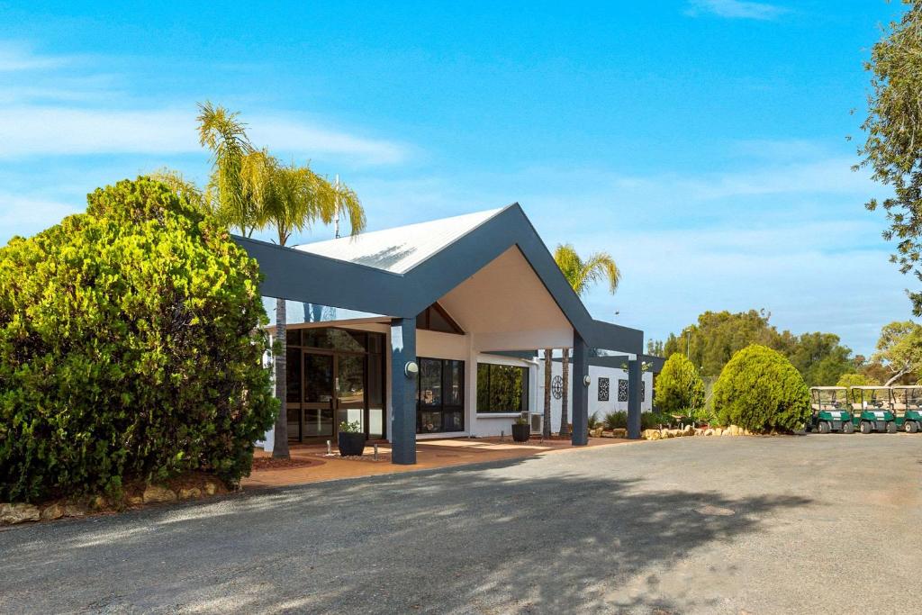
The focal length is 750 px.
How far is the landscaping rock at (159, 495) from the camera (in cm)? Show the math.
Endpoints: (142, 496), (175, 493)
Real size: about 39.9 cm
Size in the image = sqrt((175 - 142)^2 + (496 - 493)^2) = 33 px
Depth = focal length * real size / size in the image = 750 * 39.9 / 33 = 906.8 cm
